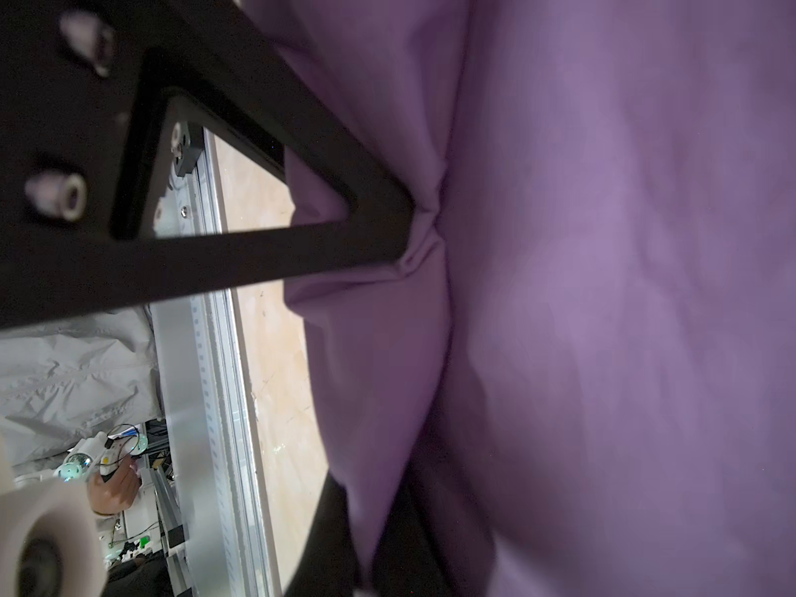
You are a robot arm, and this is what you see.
### Which way must you shift to be aligned with the cloth near [663, 401]: left or right?
right

### Homework: given the wrist camera view, must the robot's hand move up or down to point directly at the cloth near [663, 401]?
up

### At what distance from the camera does the cloth near [663, 401] appear?
0.049 m

